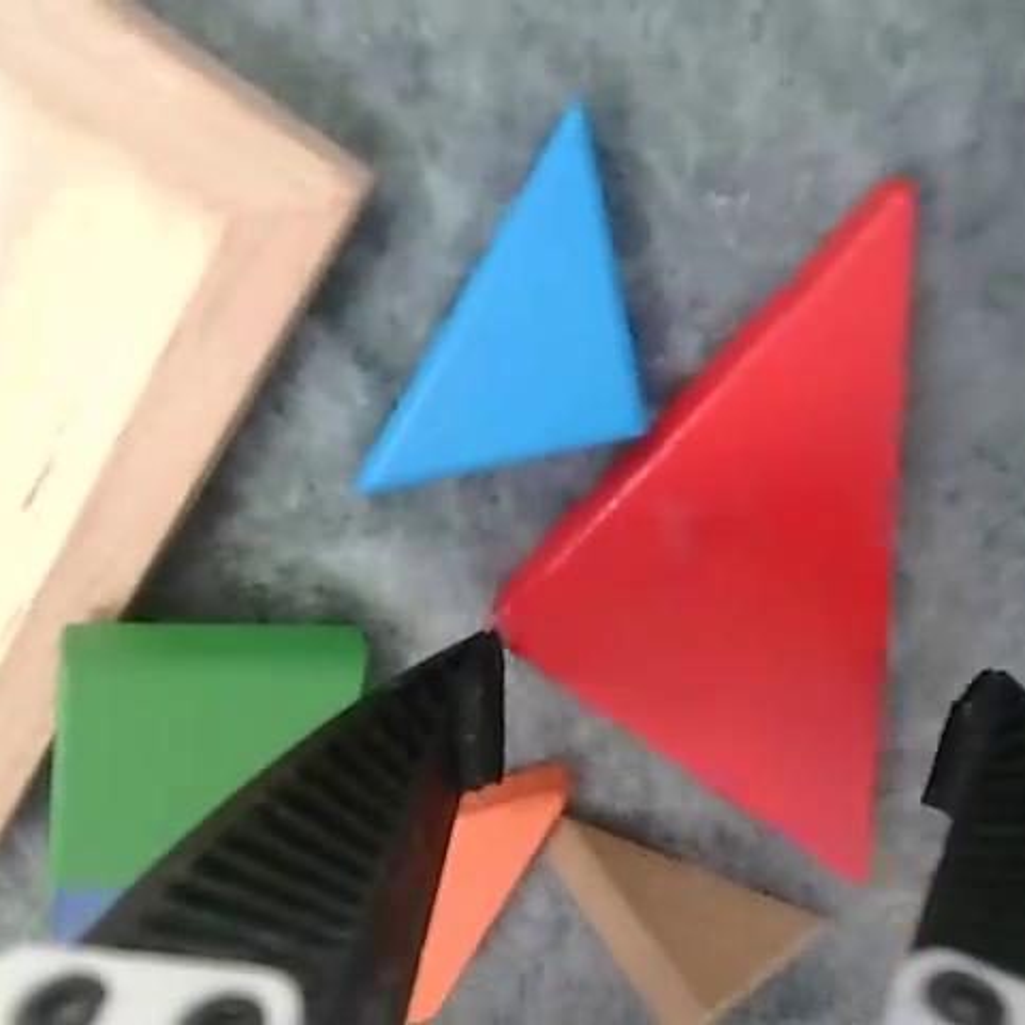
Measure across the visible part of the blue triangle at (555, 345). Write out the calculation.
Actual size ~ 2.2 cm
Edge pixels: (462, 293), (642, 395)
Size in the image = sqrt((642 - 462)**2 + (395 - 293)**2) = 207 px
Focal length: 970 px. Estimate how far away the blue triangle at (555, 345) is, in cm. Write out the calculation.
Distance from the camera = focal length * actual size / size in the image = 970 * 2.2 / 207 = 10.3 cm
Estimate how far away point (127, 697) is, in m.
0.111
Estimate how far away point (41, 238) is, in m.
0.104
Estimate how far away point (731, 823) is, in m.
0.140
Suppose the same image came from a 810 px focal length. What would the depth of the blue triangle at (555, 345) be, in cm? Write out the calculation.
Distance from the camera = focal length * actual size / size in the image = 810 * 2.2 / 207 = 8.6 cm
